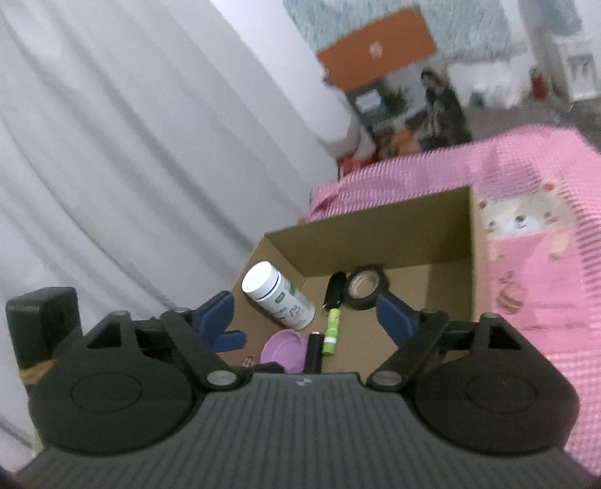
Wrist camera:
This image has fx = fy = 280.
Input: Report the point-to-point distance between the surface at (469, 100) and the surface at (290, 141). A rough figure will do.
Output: About 114 centimetres apart.
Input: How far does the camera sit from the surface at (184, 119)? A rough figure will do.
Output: It's 119 centimetres away.
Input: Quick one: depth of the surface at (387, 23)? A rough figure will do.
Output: 79 centimetres from the camera.
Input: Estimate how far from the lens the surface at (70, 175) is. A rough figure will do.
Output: I'd say 80 centimetres.
